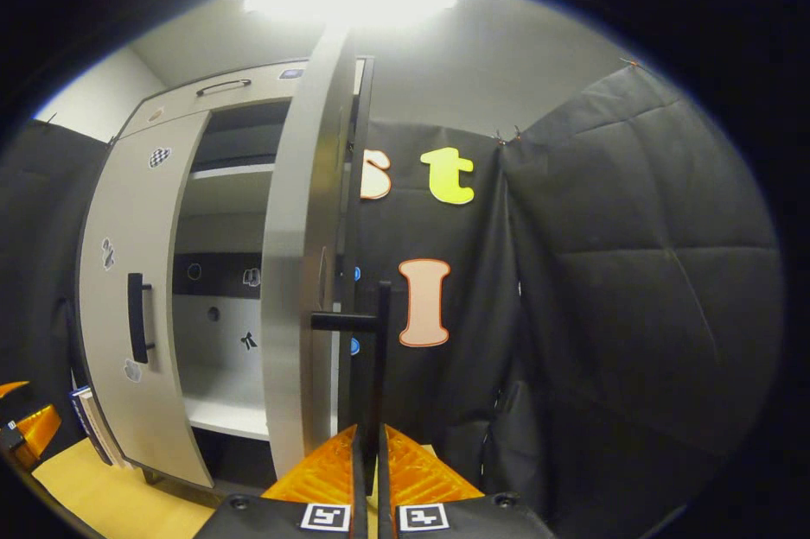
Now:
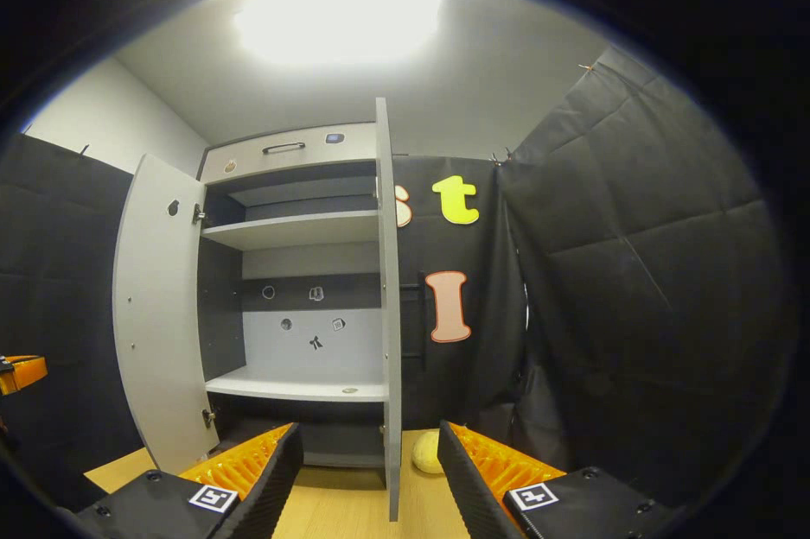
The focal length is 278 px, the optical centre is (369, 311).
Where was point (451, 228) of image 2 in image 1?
[438, 207]
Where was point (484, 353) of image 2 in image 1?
[461, 362]
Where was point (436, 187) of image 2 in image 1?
[425, 158]
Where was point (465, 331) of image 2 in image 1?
[442, 335]
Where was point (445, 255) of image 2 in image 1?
[427, 239]
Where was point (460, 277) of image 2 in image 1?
[442, 268]
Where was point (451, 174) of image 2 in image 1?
[446, 146]
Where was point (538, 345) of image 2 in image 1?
[527, 359]
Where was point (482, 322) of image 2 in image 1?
[463, 326]
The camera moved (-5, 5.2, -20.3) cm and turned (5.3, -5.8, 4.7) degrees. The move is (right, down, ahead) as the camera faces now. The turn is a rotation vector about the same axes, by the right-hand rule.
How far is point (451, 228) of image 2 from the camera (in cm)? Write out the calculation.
In image 1: (438, 207)
Lens distortion: too large to triangulate
Depth by eye ≈ 106.0 cm
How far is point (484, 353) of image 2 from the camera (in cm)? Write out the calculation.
In image 1: (461, 362)
Lens distortion: too large to triangulate
Depth by eye ≈ 98.5 cm
